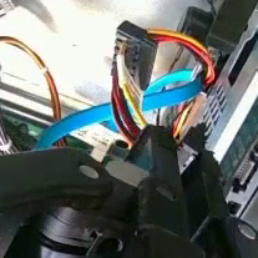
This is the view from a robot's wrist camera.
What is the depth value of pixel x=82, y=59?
roughly 0.326 m
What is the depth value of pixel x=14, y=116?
roughly 0.340 m
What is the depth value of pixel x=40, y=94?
roughly 0.332 m
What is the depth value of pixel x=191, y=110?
roughly 0.253 m
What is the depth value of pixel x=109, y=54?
roughly 0.324 m
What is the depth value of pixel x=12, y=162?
roughly 0.102 m
